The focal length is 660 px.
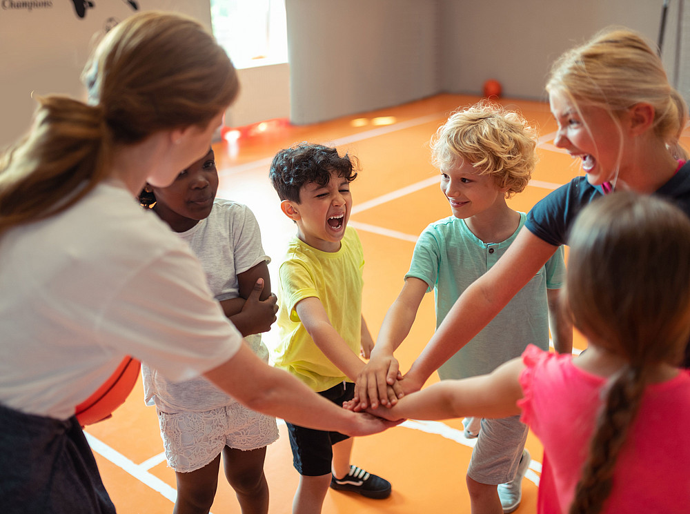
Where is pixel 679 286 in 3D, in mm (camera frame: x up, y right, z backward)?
(-49, 555, -1102)

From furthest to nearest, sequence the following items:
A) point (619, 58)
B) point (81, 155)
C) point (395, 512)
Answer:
point (395, 512)
point (619, 58)
point (81, 155)

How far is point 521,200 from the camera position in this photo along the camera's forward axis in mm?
5898

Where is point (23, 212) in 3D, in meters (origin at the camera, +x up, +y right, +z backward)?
(0.08, -0.55, -1.14)

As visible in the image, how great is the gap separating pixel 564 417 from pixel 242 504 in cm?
138

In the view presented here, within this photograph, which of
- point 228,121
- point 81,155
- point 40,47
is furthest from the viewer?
point 228,121

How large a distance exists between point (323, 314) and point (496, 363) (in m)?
0.61

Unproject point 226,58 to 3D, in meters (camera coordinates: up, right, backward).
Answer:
(0.40, -0.24, -1.34)

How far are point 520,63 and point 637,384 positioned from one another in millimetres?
10366

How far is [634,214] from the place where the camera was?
43.8 inches

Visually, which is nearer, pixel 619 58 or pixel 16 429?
pixel 16 429

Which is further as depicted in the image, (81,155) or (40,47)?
(40,47)

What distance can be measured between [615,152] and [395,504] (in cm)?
156

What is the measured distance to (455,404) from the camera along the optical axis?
1.54 meters

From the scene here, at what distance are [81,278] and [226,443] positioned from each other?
1.14 m

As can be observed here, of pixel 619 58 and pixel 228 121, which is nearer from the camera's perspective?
pixel 619 58

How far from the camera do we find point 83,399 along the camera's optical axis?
51.4 inches

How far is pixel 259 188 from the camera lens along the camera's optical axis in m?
6.44

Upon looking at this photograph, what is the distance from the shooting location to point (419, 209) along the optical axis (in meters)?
5.82

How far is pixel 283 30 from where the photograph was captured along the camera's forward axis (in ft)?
29.8

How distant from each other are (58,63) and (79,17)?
0.55 m

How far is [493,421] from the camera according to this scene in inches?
82.8

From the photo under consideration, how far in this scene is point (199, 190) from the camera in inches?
75.2
